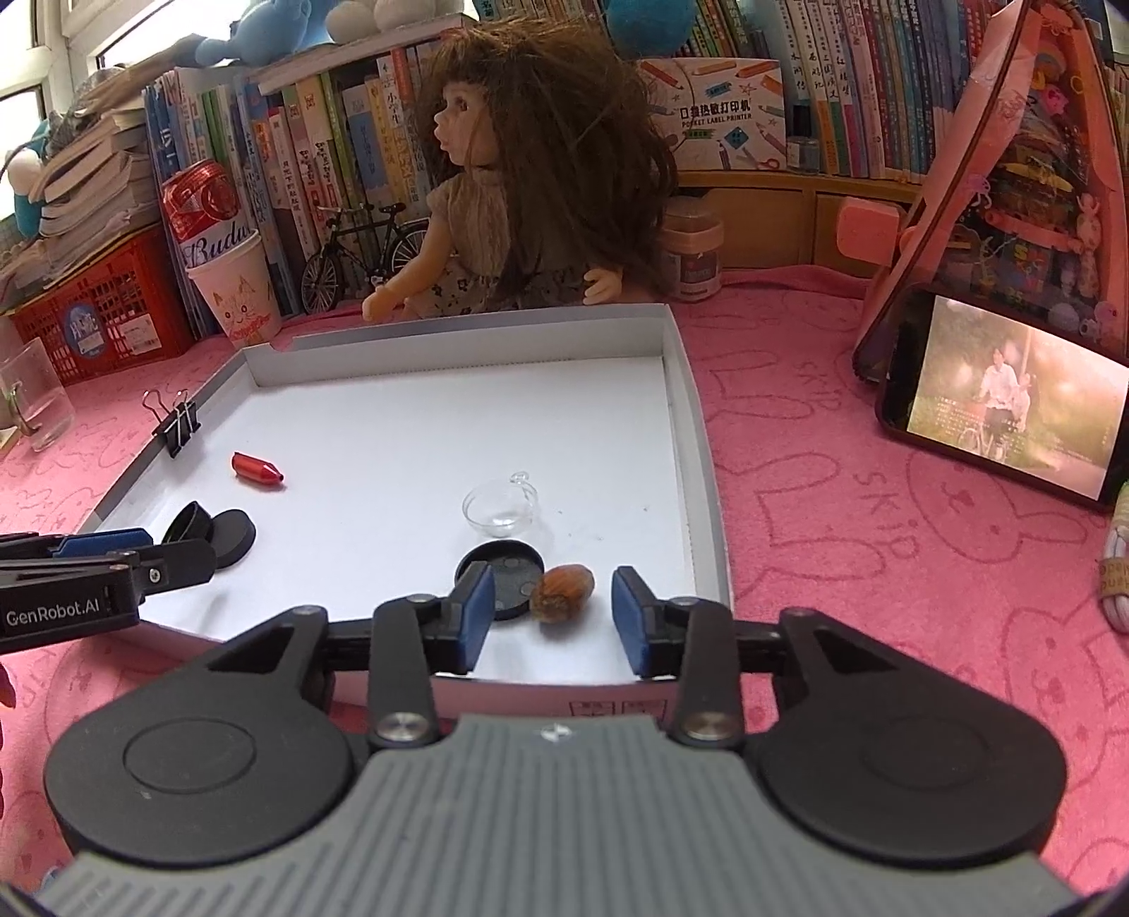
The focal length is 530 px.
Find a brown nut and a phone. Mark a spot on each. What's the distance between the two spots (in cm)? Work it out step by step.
Brown nut: pixel (562, 592), depth ≈ 17.2 cm
Phone: pixel (1002, 402), depth ≈ 19.2 cm
Offset across the image ≈ 23.2 cm
Depth offset = 19.2 - 17.2 = 2.0 cm
Total distance = sqrt(offset across the image^2 + depth offset^2) = sqrt(23.2^2 + 2.0^2) = 23.3 cm
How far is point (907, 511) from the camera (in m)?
0.195
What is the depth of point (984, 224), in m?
0.183
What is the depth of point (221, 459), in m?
0.279
